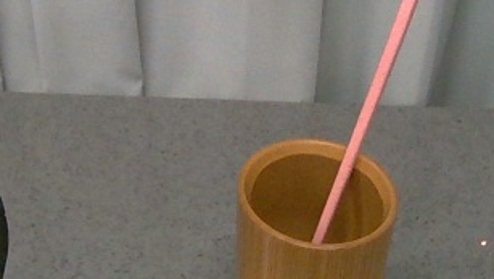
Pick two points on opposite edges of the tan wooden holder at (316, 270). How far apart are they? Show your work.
Real size ≈ 7.4 cm
Opposite edges: (238, 271), (383, 274)
Size in pixels = √((383 − 238)² + (274 − 271)²) = 145 px
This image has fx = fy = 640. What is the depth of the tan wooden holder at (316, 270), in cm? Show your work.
Distance = focal length × real size ÷ size in pixels = 640 × 7.4 ÷ 145 = 32.7 cm
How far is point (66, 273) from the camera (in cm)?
44.4
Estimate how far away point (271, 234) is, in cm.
30.5
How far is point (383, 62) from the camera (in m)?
0.341
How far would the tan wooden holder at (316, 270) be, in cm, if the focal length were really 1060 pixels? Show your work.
Distance = focal length × real size ÷ size in pixels = 1060 × 7.4 ÷ 145 = 54.1 cm
